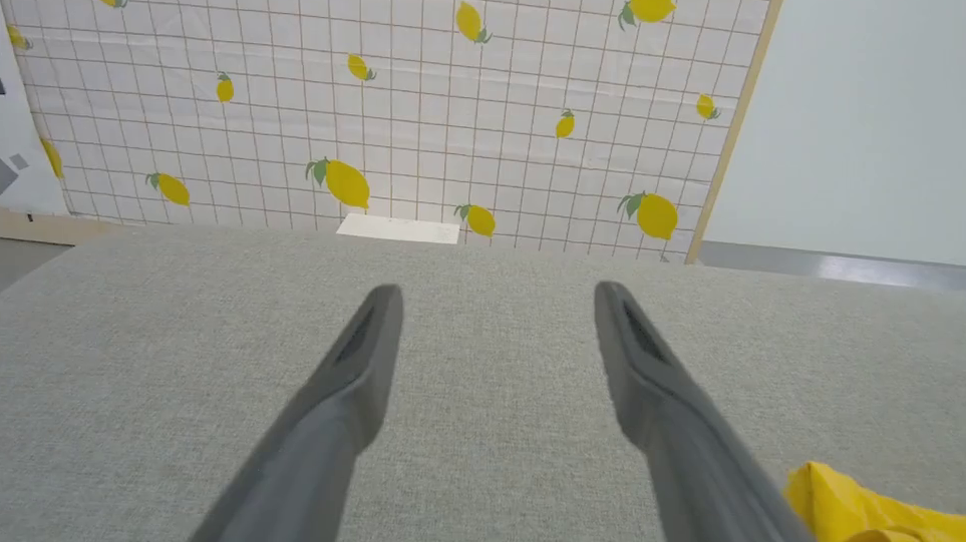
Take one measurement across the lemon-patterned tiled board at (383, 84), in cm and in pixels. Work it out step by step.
Physical span ≈ 125.1 cm
Edges: (20, 59), (735, 109)
Span in pixels = √((735 - 20)² + (109 - 59)²) = 717 px
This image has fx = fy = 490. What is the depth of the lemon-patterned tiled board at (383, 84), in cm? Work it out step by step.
Distance = focal length × physical span / span in pixels = 490 × 125.1 / 717 = 85.5 cm
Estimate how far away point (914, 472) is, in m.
0.237
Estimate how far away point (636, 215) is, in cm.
93.1
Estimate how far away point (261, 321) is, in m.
0.308
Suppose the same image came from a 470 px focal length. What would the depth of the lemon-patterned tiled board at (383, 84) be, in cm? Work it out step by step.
Distance = focal length × physical span / span in pixels = 470 × 125.1 / 717 = 82.0 cm
